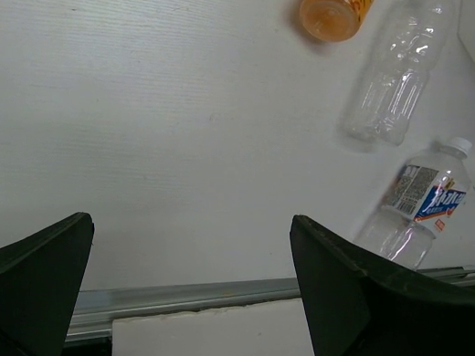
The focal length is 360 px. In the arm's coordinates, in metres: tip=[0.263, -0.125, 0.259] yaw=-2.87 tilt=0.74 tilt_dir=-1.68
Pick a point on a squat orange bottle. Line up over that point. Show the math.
Squat orange bottle: pixel (335, 5)
Where the gripper would land: (123, 151)
Offset right in the image ~ 0.197 m
Offset up in the image ~ 0.143 m
Image right, in the arm's axes = (cos(yaw), sin(yaw)) = (cos(-2.87), sin(-2.87)) = (-0.963, -0.268)
Image up, in the arm's axes = (-sin(yaw), cos(yaw)) = (0.268, -0.963)
Move = offset right * image right + offset up * image up = 0.197 * (-0.963, -0.268) + 0.143 * (0.268, -0.963) = (-0.151, -0.191) m
Target = tip + move = (0.263, -0.125) + (-0.151, -0.191) = (0.112, -0.316) m
Length of the move = sqrt((-0.151)**2 + (-0.191)**2) = 0.243 m
Lined up before moving (within 0.02 m)? 0.243 >= 0.02, so no
